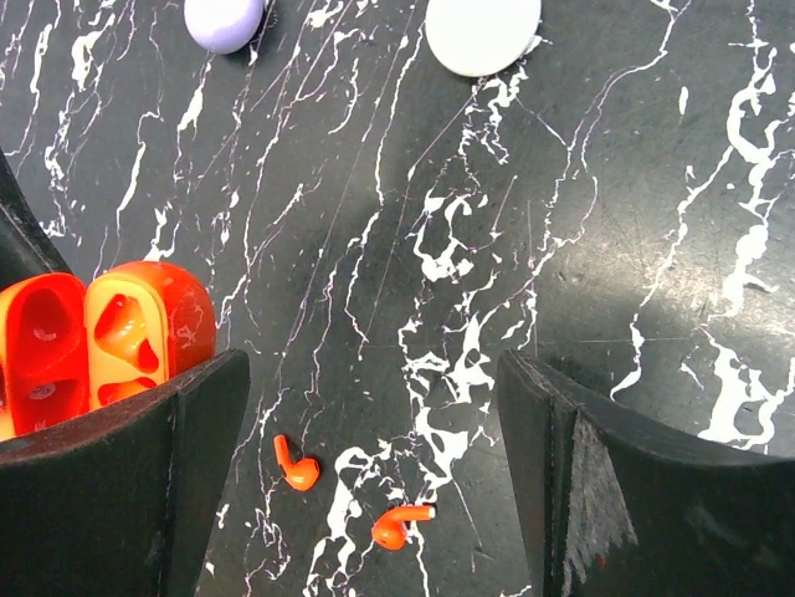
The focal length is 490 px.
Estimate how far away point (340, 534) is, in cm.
25.0
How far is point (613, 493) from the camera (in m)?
0.073
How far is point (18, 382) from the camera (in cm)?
10.2
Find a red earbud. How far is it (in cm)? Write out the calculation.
Position in the image: (302, 473)
Endpoints: (274, 451), (315, 482)
Size in pixels = sqrt((315 - 274)^2 + (482 - 451)^2) = 51 px
True size ≈ 2.7 cm
Distance = focal length * true size / size in pixels = 490 * 2.7 / 51 = 25.9 cm
